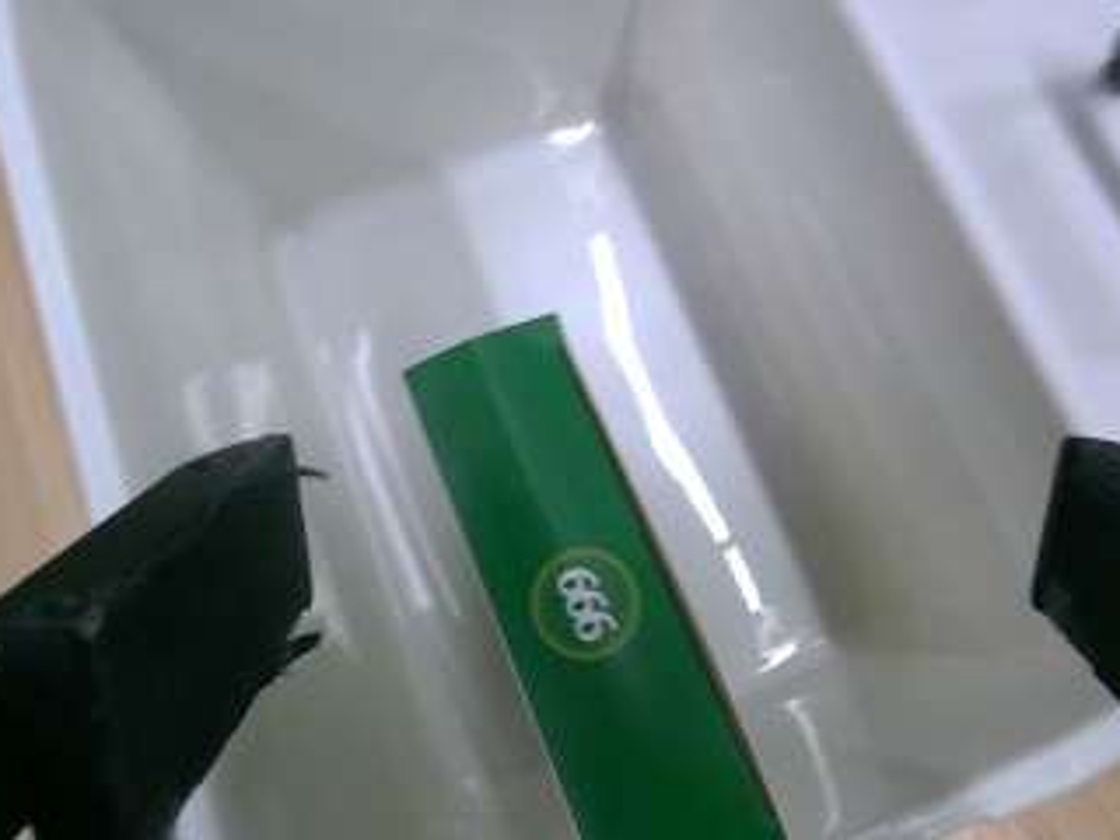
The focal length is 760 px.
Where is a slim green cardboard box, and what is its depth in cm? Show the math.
Pixel: (652, 764)
Opposite edges: (508, 639), (662, 572)
Size in pixels = √((662 - 508)² + (639 - 572)²) = 168 px
Physical size ≈ 2.7 cm
Depth = focal length · physical size / size in pixels = 760 · 2.7 / 168 = 12.2 cm
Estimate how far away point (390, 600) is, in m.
0.26
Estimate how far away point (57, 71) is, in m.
0.17
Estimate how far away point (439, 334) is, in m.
0.28
